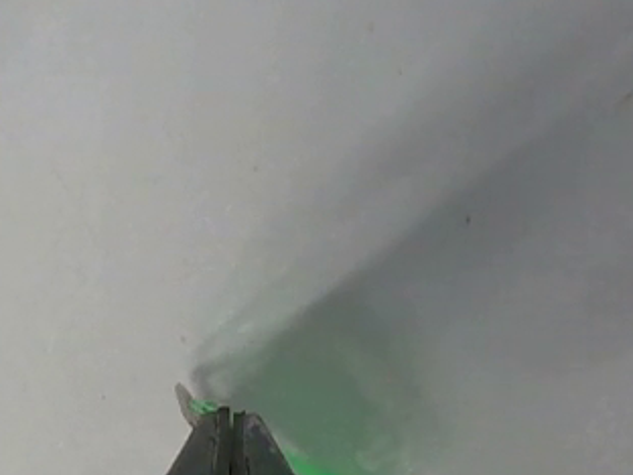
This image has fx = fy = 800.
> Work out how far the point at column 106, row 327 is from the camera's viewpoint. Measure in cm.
~18.1 centimeters.
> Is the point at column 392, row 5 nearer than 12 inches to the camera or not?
Yes.
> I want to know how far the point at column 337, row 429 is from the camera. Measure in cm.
~17.6 centimeters.
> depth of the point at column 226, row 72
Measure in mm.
~166 millimeters.
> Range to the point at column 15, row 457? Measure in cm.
~19.1 centimeters.
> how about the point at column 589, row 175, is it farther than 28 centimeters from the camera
No.
